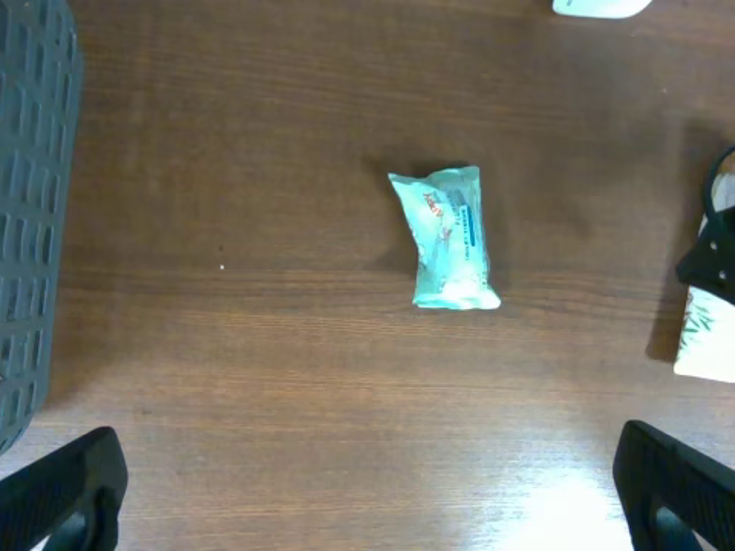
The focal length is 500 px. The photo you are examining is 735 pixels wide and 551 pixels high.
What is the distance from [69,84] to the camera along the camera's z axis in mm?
379

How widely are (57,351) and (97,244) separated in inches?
3.59

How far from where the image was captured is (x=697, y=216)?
0.472m

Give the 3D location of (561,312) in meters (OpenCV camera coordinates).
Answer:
(0.177, 0.034, 0.450)

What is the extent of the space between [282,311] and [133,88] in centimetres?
22.4

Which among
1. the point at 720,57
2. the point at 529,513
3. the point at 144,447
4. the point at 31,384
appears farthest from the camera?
the point at 720,57

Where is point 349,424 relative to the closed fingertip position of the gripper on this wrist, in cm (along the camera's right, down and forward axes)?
(-1.5, 9.3, 32.8)

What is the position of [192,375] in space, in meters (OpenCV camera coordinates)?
(-0.144, 0.082, 0.410)

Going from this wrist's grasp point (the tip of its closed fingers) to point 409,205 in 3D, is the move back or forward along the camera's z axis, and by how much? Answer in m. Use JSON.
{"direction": "forward", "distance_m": 0.309}

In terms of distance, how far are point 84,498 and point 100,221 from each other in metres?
0.375

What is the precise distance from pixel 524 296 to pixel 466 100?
7.28 inches

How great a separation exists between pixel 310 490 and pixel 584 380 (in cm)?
26.3

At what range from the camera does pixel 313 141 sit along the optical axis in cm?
43.0

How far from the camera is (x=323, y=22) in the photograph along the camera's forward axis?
0.436m

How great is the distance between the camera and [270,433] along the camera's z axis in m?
0.415

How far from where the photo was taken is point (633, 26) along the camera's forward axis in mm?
472

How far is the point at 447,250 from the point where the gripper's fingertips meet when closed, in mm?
310

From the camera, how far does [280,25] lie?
43.2cm

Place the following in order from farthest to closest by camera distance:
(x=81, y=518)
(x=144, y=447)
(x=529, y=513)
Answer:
(x=529, y=513), (x=144, y=447), (x=81, y=518)

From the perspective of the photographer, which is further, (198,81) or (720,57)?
(720,57)

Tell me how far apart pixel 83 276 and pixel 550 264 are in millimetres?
400

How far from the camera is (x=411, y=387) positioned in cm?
43.1

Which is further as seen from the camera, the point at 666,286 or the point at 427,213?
the point at 666,286

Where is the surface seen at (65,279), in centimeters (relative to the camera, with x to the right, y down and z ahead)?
(-24.4, 0.3, 40.1)

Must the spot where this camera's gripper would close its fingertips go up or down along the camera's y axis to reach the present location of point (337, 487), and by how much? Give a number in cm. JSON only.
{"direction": "down", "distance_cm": 14.6}

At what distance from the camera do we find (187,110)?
419mm

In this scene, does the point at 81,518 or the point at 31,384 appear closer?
the point at 81,518
